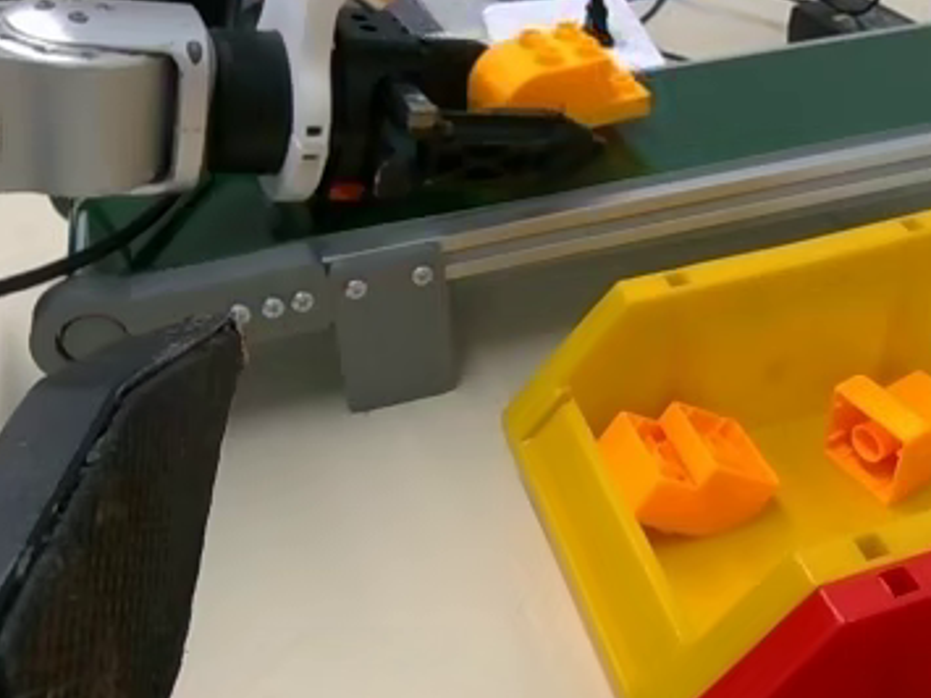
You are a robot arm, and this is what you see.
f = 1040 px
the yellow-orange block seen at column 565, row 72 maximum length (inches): 2.4
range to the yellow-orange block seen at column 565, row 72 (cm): 37.5
